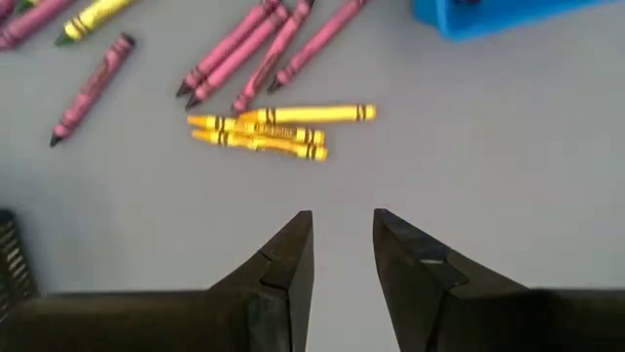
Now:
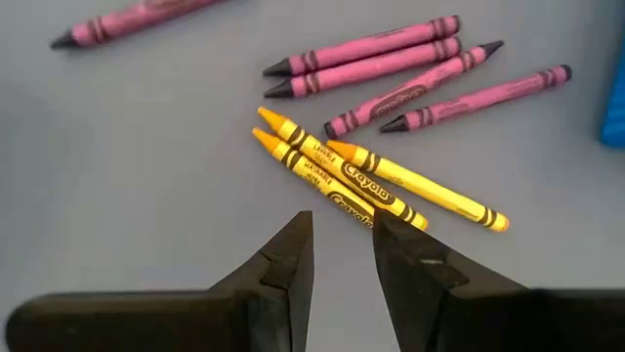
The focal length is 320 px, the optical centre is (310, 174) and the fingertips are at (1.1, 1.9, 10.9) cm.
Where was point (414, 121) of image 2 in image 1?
[283, 78]
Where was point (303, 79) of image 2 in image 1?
[201, 87]
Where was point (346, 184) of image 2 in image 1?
[263, 138]
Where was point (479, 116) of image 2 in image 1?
[326, 49]
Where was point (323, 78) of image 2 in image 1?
[213, 80]
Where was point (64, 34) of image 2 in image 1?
[52, 135]
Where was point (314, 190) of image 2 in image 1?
[247, 150]
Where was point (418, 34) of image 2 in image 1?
[255, 17]
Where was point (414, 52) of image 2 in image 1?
[259, 31]
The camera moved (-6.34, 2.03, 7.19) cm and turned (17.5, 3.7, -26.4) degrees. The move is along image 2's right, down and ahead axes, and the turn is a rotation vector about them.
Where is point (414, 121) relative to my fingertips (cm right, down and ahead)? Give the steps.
Match in image 1: (283, 78)
Lens distortion: small
Corrected for the turn = (283, 78) rotated by (-17.5, -3.7, 26.4) degrees = (286, 169)
Shift in x = 286 - 414 = -128 px
Pixels from centre = 286 - 310 = -24 px
Depth = (focal length * move right - pixels from centre * move ahead) / shift = (320 * (-6.34) - (-24) * 7.19) / (-128) = (-2028.8 - (-172.56)) / (-128) = -1856.24 / (-128) = 14.5 cm
Right of the camera = (x - centre x) * depth / focal length = (414 - 310) * 14.5 / 320 = 4.7 cm
Down from the camera = (y - centre y) * depth / focal length = (121 - 174) * 14.5 / 320 = -2.4 cm
Offset = (right, down, depth) - fingertips = (4.7, -2.4, 14.5) - (1.1, 1.9, 10.9) = (3.6, -4.3, 3.6) cm
If I closed now, would that point be between the fingertips? no
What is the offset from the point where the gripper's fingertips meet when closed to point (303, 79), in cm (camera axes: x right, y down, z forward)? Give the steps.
Match in image 1: (201, 87)
Lens distortion: small
Corrected for the turn = (201, 87) rotated by (-17.5, -3.7, 26.4) degrees = (212, 141)
Shift in x = 212 - 303 = -91 px
Pixels from centre = 212 - 310 = -98 px
Depth = (focal length * move right - pixels from centre * move ahead) / shift = (320 * (-6.34) - (-98) * 7.19) / (-91) = (-2028.8 - (-704.62)) / (-91) = -1324.18 / (-91) = 14.6 cm
Right of the camera = (x - centre x) * depth / focal length = (303 - 310) * 14.6 / 320 = -0.3 cm
Down from the camera = (y - centre y) * depth / focal length = (79 - 174) * 14.6 / 320 = -4.3 cm
Offset = (right, down, depth) - fingertips = (-0.3, -4.3, 14.6) - (1.1, 1.9, 10.9) = (-1.4, -6.2, 3.7) cm
If I closed now, would that point be between the fingertips? no
